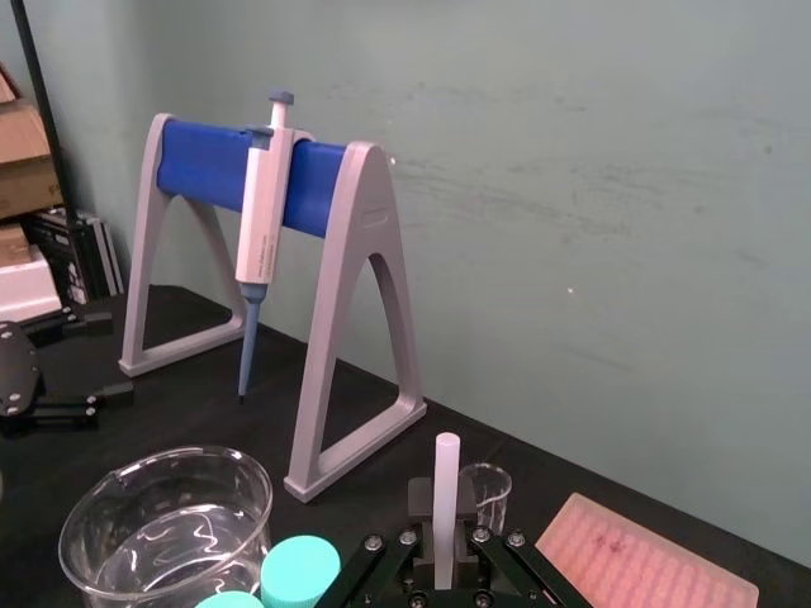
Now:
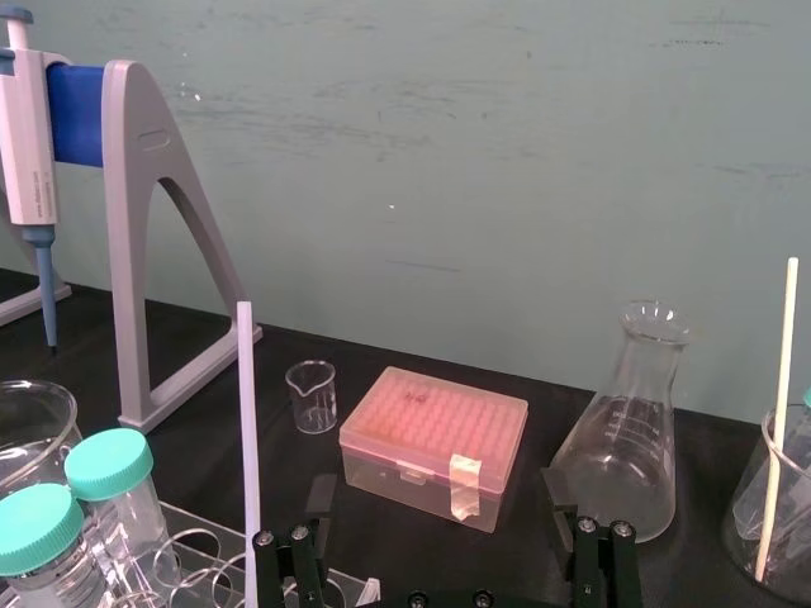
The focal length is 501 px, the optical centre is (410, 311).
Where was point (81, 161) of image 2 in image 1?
[303, 229]
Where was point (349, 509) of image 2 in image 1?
out of view
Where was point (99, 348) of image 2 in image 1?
[273, 394]
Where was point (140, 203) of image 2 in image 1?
[350, 277]
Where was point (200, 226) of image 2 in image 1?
[395, 300]
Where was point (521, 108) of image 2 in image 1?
[748, 207]
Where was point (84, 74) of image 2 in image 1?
[325, 151]
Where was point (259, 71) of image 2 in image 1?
[457, 142]
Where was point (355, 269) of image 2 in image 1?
[518, 346]
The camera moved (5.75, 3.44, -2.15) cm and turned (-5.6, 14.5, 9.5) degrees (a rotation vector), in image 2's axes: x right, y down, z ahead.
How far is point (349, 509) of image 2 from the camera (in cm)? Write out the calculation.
Match in image 1: out of view, so can't triangulate
Depth: about 35.0 cm
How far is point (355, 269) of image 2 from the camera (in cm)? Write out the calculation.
Match in image 1: (518, 346)
Lens distortion: small
With the camera's turn undone = (518, 346) rotated by (5.6, -14.5, -9.5) degrees = (390, 289)
Parallax in x = 390 - 355 = 35 px
Pixels from centre = 390 - 410 = -20 px
Depth = (focal length * move right - pixels from centre * move ahead) / parallax = (501 * 5.75 - (-20) * (-2.15)) / 35 = (2880.75 - 43) / 35 = 2837.75 / 35 = 81.1 cm
